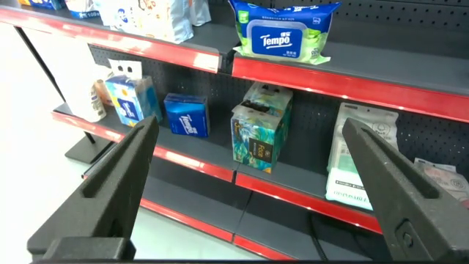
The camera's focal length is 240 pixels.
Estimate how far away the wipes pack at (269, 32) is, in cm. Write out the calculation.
Actual span ≈ 16.7 cm
Edges: (237, 31), (327, 34)
Span in pixels = sqrt((327 - 237)^2 + (34 - 31)^2) = 90 px
Distance = focal length * actual span / span in pixels = 240 * 16.7 / 90 = 44.5 cm
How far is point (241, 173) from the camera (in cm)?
75.9
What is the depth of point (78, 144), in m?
1.55
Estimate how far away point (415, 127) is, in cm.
74.6
